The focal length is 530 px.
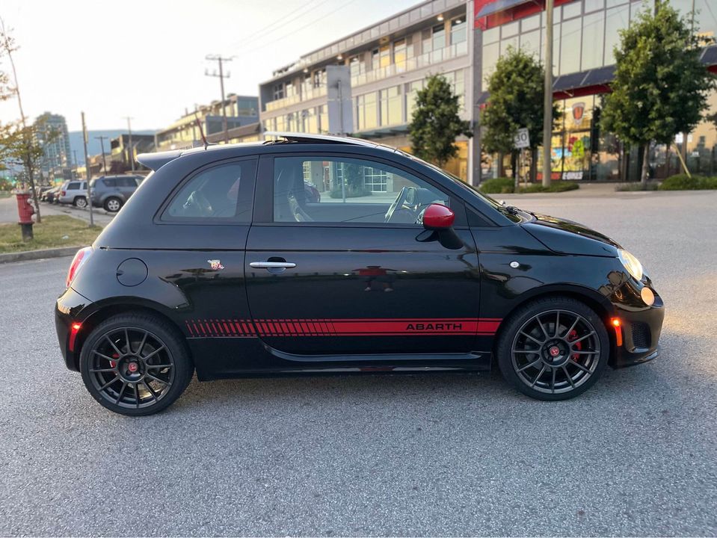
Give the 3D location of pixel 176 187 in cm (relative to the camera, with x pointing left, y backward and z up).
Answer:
(117, -344, 52)

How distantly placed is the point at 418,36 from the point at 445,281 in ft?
134

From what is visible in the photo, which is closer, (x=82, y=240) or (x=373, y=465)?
(x=373, y=465)

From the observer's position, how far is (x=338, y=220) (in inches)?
135

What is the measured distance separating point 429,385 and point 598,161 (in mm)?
27931

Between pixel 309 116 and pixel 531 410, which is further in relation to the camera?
pixel 309 116

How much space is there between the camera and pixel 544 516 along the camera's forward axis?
2383 mm

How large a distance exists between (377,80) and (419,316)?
142 feet

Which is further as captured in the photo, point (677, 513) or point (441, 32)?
point (441, 32)

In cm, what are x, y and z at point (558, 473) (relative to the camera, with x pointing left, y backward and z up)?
(-101, -270, -104)

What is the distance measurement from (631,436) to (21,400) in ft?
13.2

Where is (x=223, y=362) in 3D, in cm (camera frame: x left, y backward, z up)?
(87, -344, -60)

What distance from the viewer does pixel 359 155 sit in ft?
11.3

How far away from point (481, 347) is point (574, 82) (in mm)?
28340

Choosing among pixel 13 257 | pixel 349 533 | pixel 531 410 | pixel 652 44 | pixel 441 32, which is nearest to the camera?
pixel 349 533

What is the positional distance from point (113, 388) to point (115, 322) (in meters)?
0.47

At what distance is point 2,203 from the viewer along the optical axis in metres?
40.9

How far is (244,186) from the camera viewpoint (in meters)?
3.43

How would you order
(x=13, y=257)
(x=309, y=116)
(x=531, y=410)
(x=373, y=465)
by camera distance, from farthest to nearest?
1. (x=309, y=116)
2. (x=13, y=257)
3. (x=531, y=410)
4. (x=373, y=465)

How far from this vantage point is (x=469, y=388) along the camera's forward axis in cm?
372

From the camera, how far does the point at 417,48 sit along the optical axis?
40062 millimetres

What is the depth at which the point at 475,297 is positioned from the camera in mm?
3332

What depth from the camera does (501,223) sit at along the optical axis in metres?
3.39
